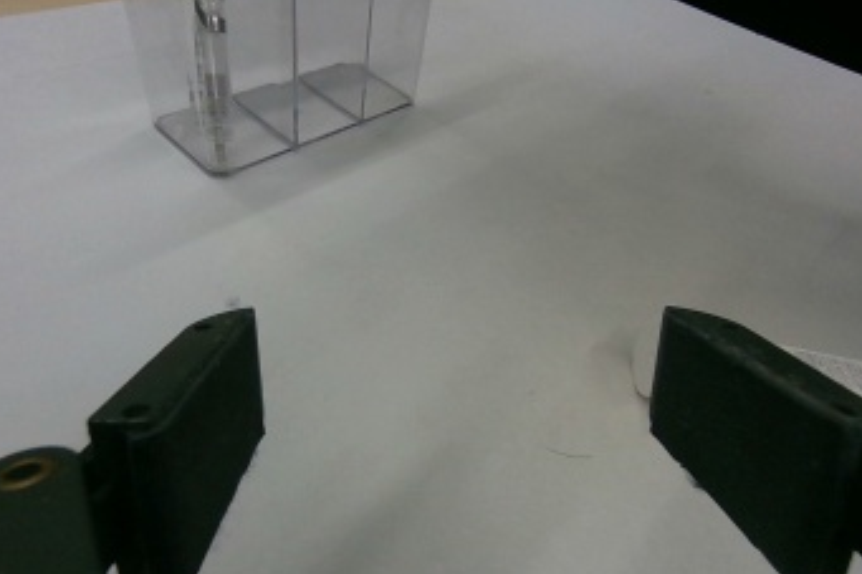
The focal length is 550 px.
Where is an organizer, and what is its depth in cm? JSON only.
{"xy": [271, 72], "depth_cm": 22.4}
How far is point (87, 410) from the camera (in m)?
0.159
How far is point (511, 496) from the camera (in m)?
0.159
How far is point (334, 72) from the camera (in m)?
0.249
